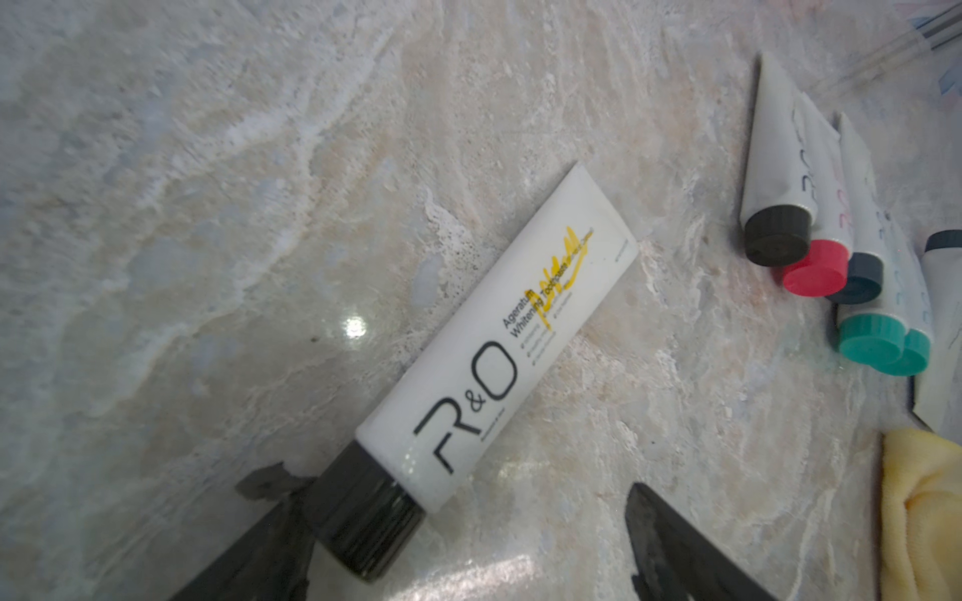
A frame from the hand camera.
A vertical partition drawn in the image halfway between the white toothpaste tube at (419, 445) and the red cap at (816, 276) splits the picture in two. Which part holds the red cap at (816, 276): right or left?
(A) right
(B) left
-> (A)
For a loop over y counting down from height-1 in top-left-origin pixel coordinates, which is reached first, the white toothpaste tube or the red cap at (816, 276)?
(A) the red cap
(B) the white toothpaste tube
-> (B)
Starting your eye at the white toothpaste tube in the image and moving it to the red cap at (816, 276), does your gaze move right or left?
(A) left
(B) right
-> (B)
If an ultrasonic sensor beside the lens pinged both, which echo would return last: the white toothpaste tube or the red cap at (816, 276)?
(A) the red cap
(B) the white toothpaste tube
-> (A)
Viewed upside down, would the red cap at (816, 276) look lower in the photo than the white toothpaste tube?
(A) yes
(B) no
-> (A)
